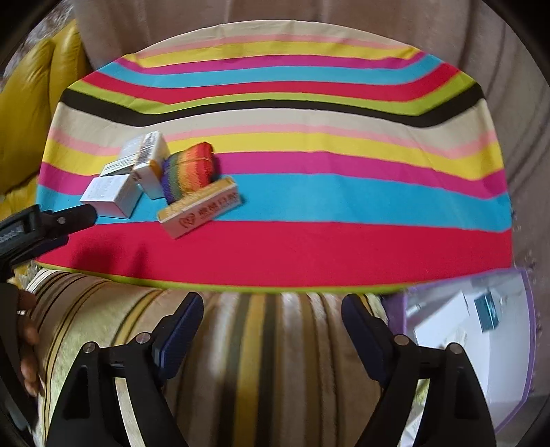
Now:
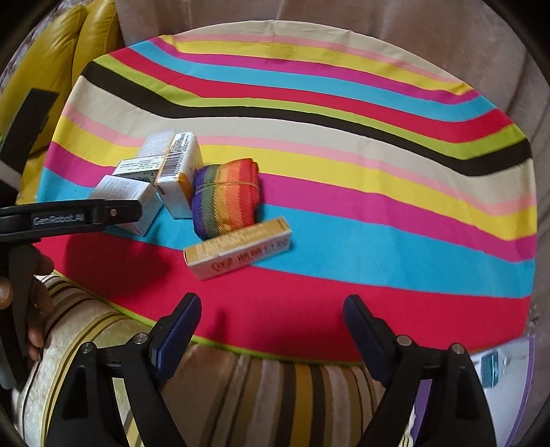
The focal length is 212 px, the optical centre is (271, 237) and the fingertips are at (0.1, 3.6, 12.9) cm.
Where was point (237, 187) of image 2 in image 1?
[194, 163]
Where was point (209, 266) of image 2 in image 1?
[177, 222]
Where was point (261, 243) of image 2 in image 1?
[213, 196]
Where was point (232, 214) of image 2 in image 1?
[192, 182]
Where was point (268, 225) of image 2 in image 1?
[219, 183]
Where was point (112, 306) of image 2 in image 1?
[101, 276]
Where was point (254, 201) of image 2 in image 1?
[208, 170]
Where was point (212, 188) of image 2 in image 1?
[176, 167]
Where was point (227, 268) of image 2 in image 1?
[193, 224]
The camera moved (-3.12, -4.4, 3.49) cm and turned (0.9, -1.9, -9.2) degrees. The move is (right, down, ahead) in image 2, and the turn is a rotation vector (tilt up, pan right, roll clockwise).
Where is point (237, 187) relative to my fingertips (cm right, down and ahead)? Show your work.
In image 1: (194, 163)
Lens distortion: too large to triangulate
Estimated depth: about 16.5 cm
Right of the camera = (x - centre x) * depth / focal length = (237 - 271) * 16.5 / 212 = -2.6 cm
Down from the camera = (y - centre y) * depth / focal length = (187 - 237) * 16.5 / 212 = -3.9 cm
Offset = (right, down, depth) - fingertips = (-2.6, -3.9, 16.5) - (0.1, 3.6, 12.9) = (-2.7, -7.5, 3.6) cm
Between the fingers? no
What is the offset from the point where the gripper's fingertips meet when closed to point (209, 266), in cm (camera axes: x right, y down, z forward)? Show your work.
In image 1: (177, 222)
Lens distortion: small
With the camera's turn undone = (177, 222) rotated by (-0.9, 1.9, 9.2) degrees = (189, 211)
Parallax in y = 211 - 266 = -55 px
Pixels from centre = 211 - 237 = -26 px
Depth = (focal length * move down - pixels from centre * move ahead) / parallax = (212 * (-4.4) - (-26) * 3.49) / (-55) = (-932.8 - (-90.74)) / (-55) = -842.06 / (-55) = 15.3 cm
Right of the camera: about -4.6 cm
Down from the camera: about 2.2 cm
Offset = (right, down, depth) - fingertips = (-4.6, 2.2, 15.3) - (0.1, 3.6, 12.9) = (-4.7, -1.4, 2.4) cm
Between the fingers? no
